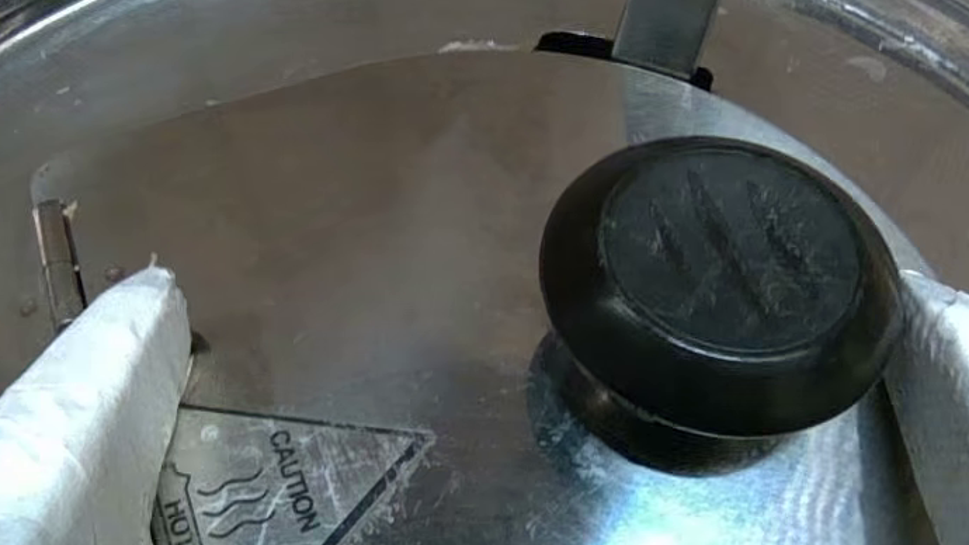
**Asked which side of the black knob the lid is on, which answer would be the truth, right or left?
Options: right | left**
left

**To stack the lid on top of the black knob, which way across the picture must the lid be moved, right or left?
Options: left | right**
right

